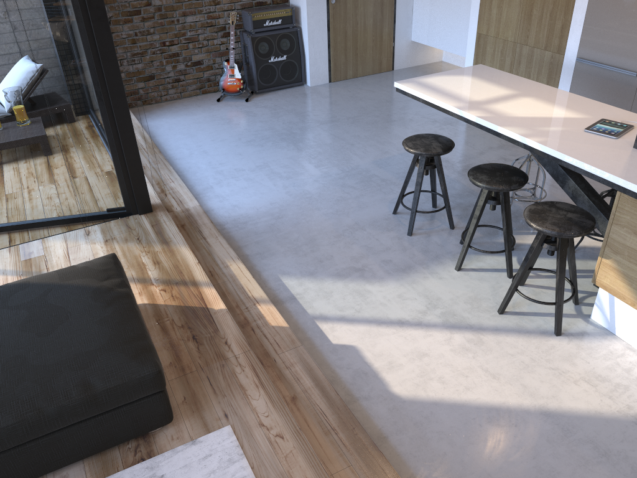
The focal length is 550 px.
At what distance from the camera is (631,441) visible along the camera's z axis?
8.07 ft

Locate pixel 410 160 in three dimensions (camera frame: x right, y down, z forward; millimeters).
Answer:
(839, -791, 5042)

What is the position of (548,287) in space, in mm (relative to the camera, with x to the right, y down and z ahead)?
(1422, 249, 3403)

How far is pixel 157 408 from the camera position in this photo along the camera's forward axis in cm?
227

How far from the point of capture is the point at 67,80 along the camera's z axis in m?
3.44

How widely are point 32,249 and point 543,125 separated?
3.31 metres

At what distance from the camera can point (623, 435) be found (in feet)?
8.16

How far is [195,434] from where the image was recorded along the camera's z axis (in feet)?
7.68

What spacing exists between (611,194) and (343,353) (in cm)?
201

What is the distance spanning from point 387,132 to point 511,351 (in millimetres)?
3221

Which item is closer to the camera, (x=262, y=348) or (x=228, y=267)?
(x=262, y=348)

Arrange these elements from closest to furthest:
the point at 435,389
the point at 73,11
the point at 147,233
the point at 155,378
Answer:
the point at 155,378
the point at 435,389
the point at 73,11
the point at 147,233

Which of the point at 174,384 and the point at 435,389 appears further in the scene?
the point at 435,389

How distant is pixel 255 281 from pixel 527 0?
3.64 meters

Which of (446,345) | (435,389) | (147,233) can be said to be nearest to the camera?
(435,389)

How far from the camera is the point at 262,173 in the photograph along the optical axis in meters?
4.93

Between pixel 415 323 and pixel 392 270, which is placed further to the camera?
pixel 392 270

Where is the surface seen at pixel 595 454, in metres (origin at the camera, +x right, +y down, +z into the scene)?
(1.21, 0.91, 2.41)

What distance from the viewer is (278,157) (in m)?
5.22

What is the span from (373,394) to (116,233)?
212 centimetres

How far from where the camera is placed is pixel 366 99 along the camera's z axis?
6.53m

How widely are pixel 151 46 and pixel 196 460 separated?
542 centimetres

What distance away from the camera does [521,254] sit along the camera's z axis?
12.2 ft
